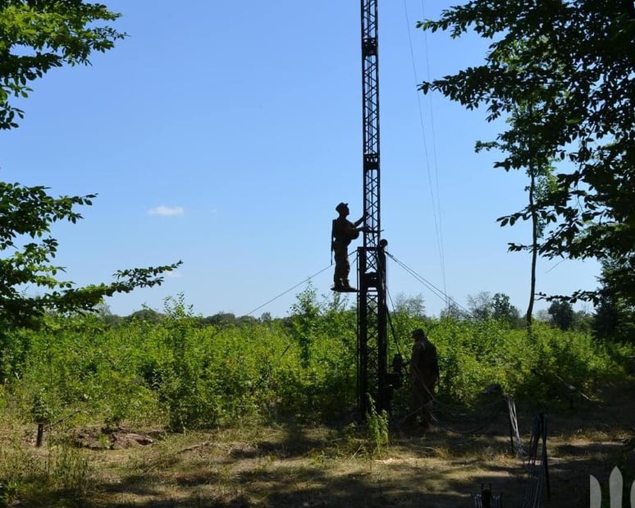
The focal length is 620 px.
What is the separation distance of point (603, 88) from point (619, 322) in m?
2.77

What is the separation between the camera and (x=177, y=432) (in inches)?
521

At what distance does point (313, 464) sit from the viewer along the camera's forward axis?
36.2ft

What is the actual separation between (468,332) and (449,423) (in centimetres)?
677

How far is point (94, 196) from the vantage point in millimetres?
7759

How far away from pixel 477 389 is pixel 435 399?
10.3ft

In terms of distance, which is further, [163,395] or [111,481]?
[163,395]

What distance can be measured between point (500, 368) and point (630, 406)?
378 cm

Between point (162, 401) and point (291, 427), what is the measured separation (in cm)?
313

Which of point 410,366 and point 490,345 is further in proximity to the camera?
point 490,345

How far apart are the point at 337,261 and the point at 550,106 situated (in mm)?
8302

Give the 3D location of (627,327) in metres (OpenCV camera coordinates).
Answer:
(3.89, 0.92, 7.88)

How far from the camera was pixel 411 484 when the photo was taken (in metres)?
9.90

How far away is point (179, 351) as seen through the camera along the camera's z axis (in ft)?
52.8

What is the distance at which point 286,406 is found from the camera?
1588 centimetres

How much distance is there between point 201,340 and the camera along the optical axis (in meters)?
17.5

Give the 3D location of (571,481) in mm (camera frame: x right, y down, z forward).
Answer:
(4063, 3641, 9966)

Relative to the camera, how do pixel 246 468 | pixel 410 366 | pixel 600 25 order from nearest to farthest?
pixel 600 25 < pixel 246 468 < pixel 410 366

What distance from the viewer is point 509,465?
36.8 ft

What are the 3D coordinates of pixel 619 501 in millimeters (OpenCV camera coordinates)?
(3475, 2852, 7169)

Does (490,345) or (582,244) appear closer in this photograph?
(582,244)

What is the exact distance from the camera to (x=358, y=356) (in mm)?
15415

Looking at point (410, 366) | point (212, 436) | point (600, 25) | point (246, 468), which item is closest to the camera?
point (600, 25)
